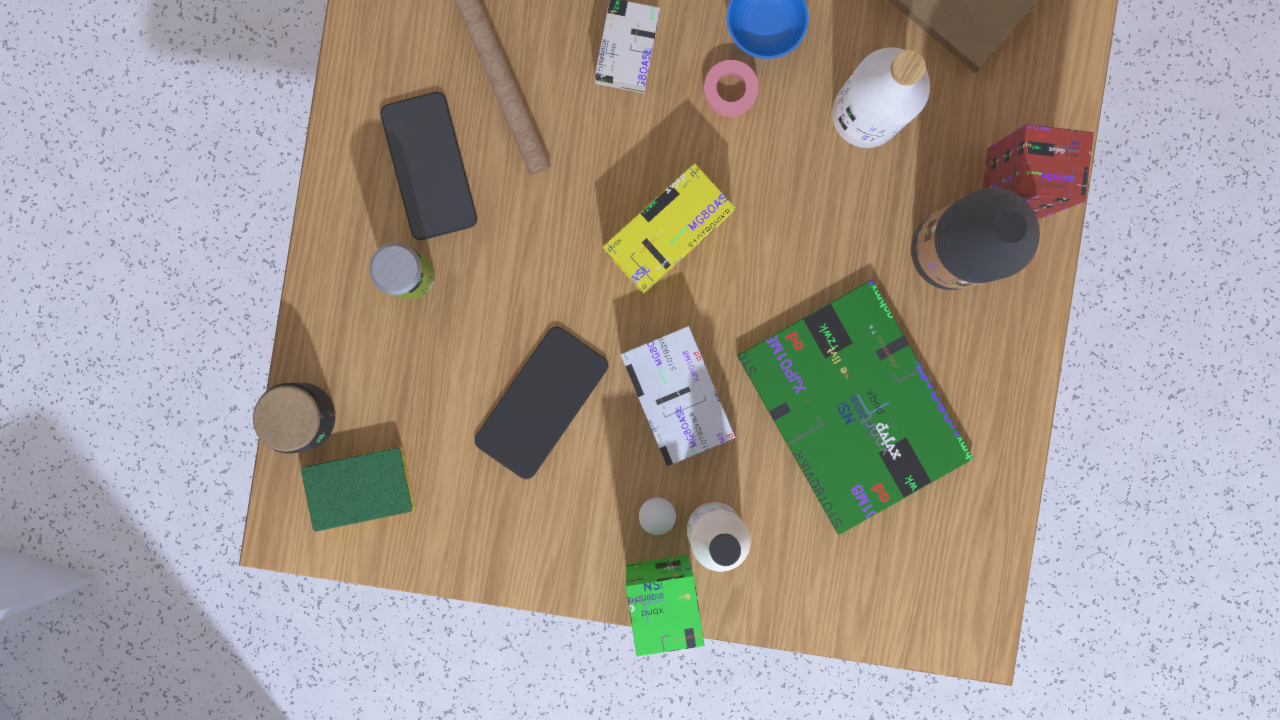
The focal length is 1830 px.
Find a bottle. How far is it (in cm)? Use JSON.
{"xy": [976, 240], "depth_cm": 171.6}
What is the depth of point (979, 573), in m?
1.982
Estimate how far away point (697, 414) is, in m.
1.920
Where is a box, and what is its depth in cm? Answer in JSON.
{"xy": [1042, 166], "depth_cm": 178.8}
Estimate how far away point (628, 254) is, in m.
1.911
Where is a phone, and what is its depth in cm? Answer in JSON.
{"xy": [541, 402], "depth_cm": 197.3}
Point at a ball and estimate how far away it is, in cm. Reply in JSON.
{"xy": [657, 516], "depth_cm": 194.1}
